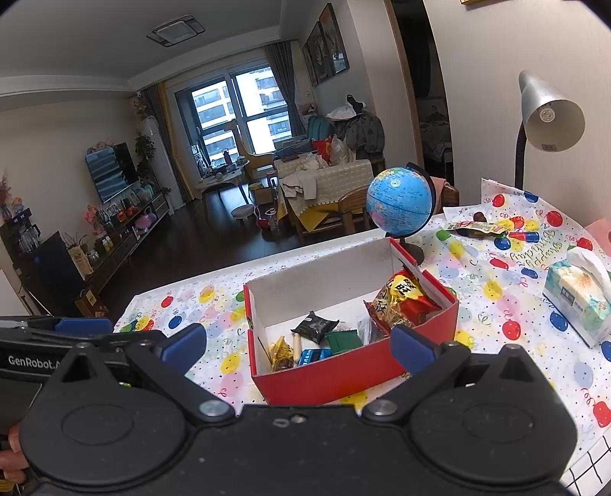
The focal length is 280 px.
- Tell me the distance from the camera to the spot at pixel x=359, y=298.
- 0.54 meters.
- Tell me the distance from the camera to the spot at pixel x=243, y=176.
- 3.76 meters.
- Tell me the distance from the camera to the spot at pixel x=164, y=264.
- 2.80 meters.
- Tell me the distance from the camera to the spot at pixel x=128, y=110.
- 3.74 meters.
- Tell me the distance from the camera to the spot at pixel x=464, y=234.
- 0.63 meters.
